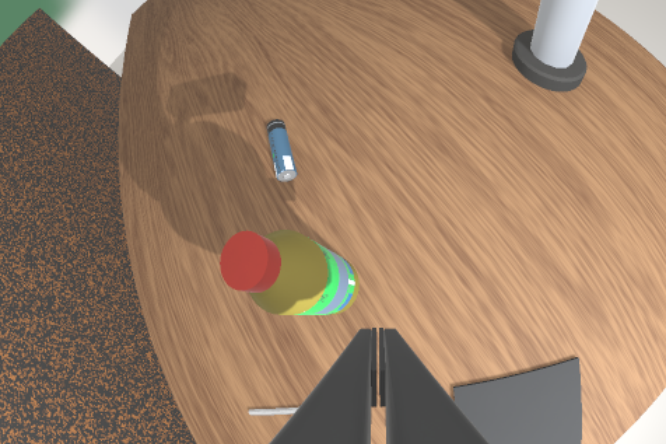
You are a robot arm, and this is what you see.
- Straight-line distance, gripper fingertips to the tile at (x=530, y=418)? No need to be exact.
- Measured at the fingertips, my distance to the tile at (x=530, y=418) is 18 centimetres.
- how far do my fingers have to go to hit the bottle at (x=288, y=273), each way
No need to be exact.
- The gripper-frame move from the fingertips to the bottle at (x=288, y=273) is 5 centimetres left, 2 centimetres up and 4 centimetres forward.
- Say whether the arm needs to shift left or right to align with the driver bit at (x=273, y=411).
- In this image, the driver bit at (x=273, y=411) sits on the gripper's left.
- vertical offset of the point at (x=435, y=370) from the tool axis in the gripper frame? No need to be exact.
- The up/down move of the end effector in its own frame that lines it up with the point at (x=435, y=370) is 8 centimetres down.
